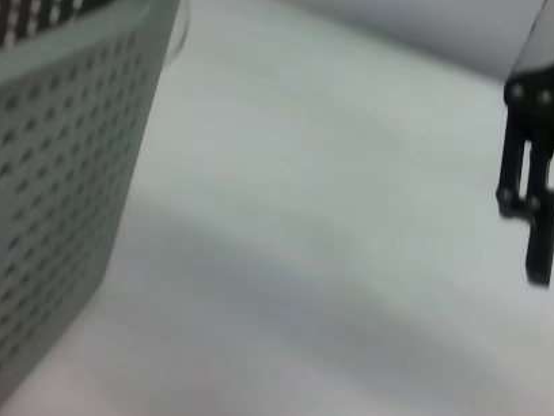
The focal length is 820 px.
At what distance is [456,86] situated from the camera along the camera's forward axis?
0.779 m

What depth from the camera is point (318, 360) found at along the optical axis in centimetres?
37.7

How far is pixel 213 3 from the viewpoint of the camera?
0.784 m

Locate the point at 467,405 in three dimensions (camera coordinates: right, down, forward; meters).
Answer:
(0.086, 0.090, 0.382)

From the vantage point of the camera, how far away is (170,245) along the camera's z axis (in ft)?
1.381

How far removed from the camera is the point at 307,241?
0.463m

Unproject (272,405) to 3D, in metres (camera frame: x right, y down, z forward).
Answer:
(-0.002, 0.081, 0.343)

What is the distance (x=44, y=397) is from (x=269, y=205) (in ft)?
0.667

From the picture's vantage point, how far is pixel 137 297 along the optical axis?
379mm

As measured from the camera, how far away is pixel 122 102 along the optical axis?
29.0 centimetres

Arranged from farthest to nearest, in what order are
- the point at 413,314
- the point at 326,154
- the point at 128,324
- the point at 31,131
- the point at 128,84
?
the point at 326,154 > the point at 413,314 > the point at 128,324 > the point at 128,84 > the point at 31,131

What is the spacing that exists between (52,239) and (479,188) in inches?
15.24

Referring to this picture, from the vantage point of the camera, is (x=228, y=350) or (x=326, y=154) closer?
(x=228, y=350)

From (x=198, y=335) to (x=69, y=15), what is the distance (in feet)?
0.498

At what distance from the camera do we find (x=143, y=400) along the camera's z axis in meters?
0.325

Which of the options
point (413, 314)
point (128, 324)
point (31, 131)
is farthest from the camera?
point (413, 314)

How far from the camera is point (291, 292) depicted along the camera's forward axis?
41.7 cm

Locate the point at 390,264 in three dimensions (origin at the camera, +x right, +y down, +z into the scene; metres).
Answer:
(0.064, 0.032, 0.467)

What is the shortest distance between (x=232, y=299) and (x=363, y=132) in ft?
0.845

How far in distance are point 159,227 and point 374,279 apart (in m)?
0.119

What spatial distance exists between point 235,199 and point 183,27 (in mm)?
248

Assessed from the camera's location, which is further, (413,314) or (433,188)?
(433,188)

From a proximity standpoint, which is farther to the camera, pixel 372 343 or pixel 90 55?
pixel 372 343
